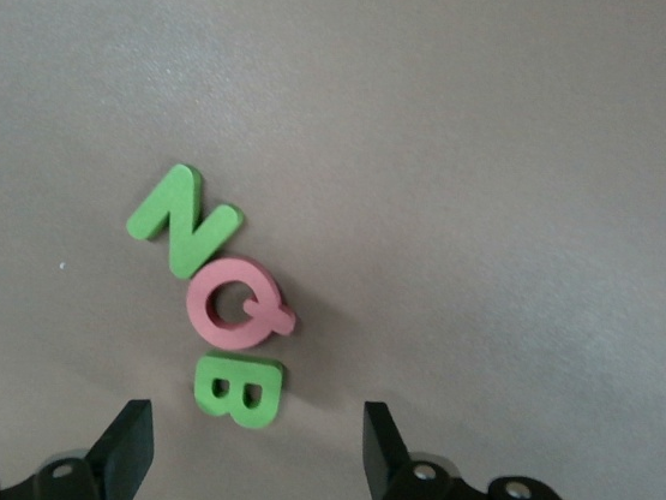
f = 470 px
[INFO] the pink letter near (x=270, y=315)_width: 3.3 cm
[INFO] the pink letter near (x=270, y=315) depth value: 16.3 cm
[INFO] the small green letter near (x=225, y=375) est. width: 3.1 cm
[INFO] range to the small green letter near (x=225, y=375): 16.8 cm
